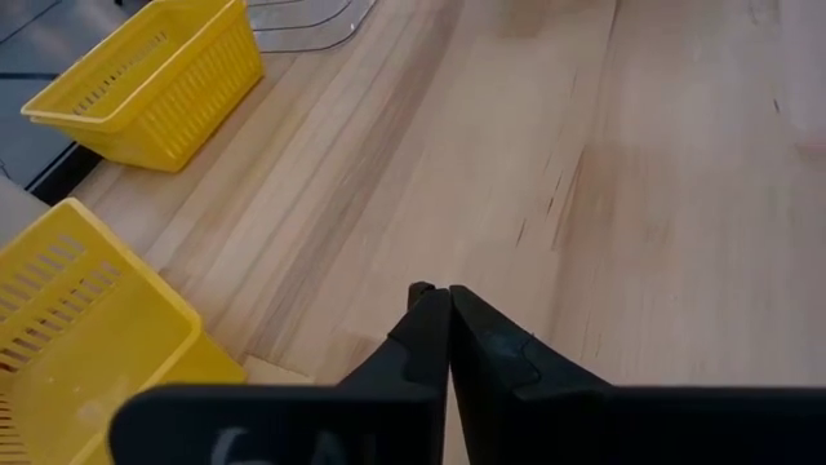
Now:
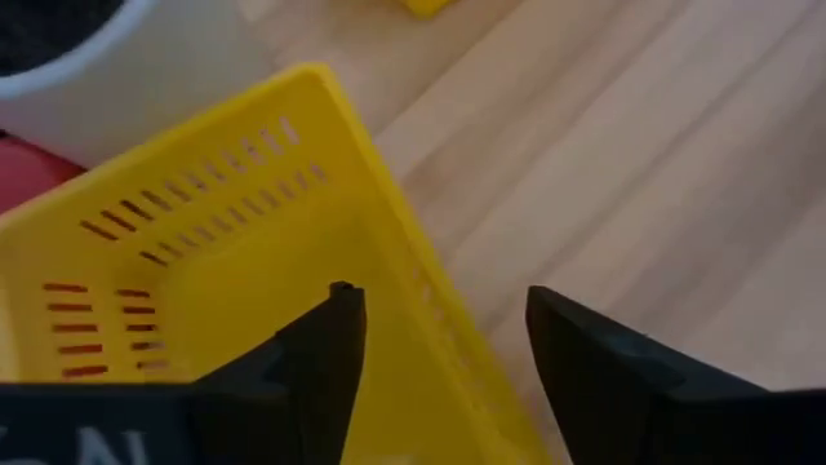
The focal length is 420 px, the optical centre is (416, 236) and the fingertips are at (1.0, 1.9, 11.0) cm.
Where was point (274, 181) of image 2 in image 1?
[78, 283]
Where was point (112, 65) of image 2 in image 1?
out of view
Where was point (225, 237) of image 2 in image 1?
[57, 335]
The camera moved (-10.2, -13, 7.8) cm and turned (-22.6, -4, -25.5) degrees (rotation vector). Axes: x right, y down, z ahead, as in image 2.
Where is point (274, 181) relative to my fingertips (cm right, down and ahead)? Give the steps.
In image 1: (78, 283)
Lens distortion: small
With the camera's turn undone = (78, 283) rotated by (22.6, 4, 25.5) degrees = (142, -34)
Parallax in y = -34 − 181 = -215 px
Pixels from centre = -34 − 236 = -270 px
Depth = (focal length × move down − pixels from centre × move ahead) ÷ parallax = (420 × (-13) − (-270) × 7.8) ÷ (-215) = (-5460 − (-2106)) ÷ (-215) = -3354 ÷ (-215) = 15.6 cm
Right of the camera = (x − centre x) × depth ÷ focal length = (274 − 416) × 15.6 ÷ 420 = -5.3 cm
Down from the camera = (y − centre y) × depth ÷ focal length = (181 − 236) × 15.6 ÷ 420 = -2.0 cm
From the fingertips = (right, down, depth) − fingertips = (-5.3, -2.0, 15.6) − (1.0, 1.9, 11.0) = (-6.3, -3.9, 4.6) cm
If I closed now, would that point be between the fingertips? no
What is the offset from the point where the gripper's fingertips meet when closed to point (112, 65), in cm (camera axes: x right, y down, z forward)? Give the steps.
In image 1: out of view, so can't triangulate
Estimated depth ≈ 12.4 cm
Right of the camera = (x − centre x) × depth ÷ focal length = (112 − 416) × 12.4 ÷ 420 = -9.0 cm
Down from the camera = (y − centre y) × depth ÷ focal length = (65 − 236) × 12.4 ÷ 420 = -5.0 cm
From the fingertips = (right, down, depth) − fingertips = (-9.0, -5.0, 12.4) − (1.0, 1.9, 11.0) = (-10.0, -6.9, 1.4) cm
If I closed now, would that point be between the fingertips? no
